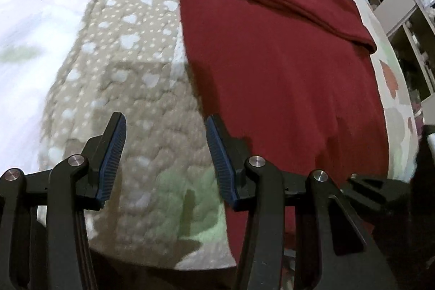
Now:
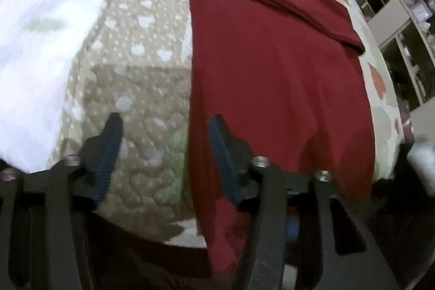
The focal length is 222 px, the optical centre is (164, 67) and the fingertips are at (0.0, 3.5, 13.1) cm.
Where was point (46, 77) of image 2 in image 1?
[20, 116]
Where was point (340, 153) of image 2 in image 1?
[352, 157]
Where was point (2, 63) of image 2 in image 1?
out of view
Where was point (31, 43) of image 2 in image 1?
[5, 77]
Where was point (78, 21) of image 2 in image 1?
[54, 45]
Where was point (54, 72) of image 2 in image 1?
[27, 111]
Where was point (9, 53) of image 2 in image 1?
out of view
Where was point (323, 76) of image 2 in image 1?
[332, 78]
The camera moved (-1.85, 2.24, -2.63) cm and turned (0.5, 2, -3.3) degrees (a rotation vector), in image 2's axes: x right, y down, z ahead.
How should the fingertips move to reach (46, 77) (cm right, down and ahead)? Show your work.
Match in image 1: (20, 116)
Lens distortion: too large to triangulate
Depth ≈ 15.7 cm
Right of the camera ≈ -9.3 cm
Down from the camera ≈ 0.8 cm
Offset = (right, down, depth) − fingertips = (-9.3, 0.8, 15.7) − (0.0, 3.5, 13.1) = (-9.3, -2.7, 2.6) cm
Between the fingers? no
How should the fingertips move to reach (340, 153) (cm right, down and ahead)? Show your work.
Match in image 1: (352, 157)
Lens distortion: too large to triangulate
Depth ≈ 19.9 cm
Right of the camera ≈ 22.5 cm
Down from the camera ≈ 11.1 cm
Offset = (right, down, depth) − fingertips = (22.5, 11.1, 19.9) − (0.0, 3.5, 13.1) = (22.5, 7.6, 6.8) cm
Between the fingers? no
